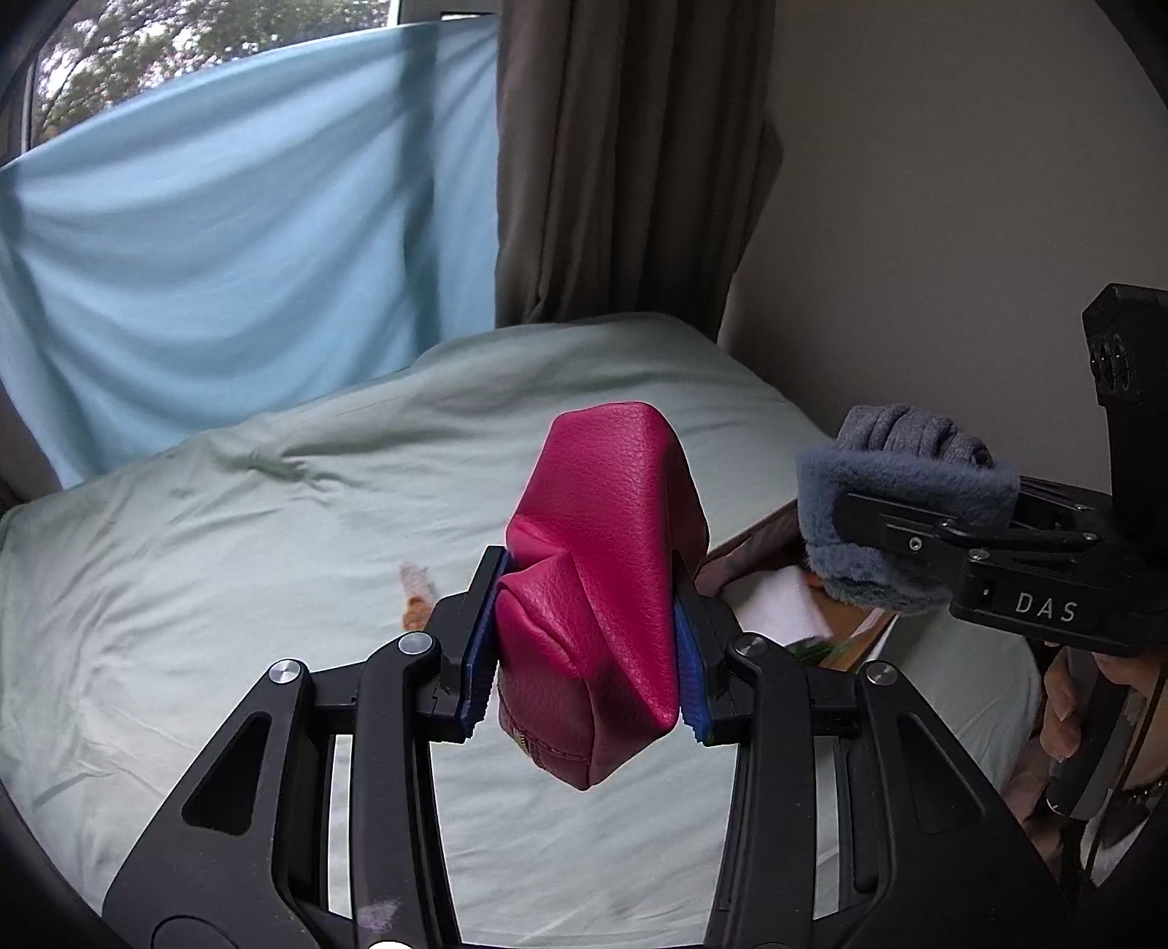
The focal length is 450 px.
the pink pouch at x=602, y=518 aperture needed = 3.8 cm
the pink pouch at x=602, y=518 depth estimate = 10.6 cm
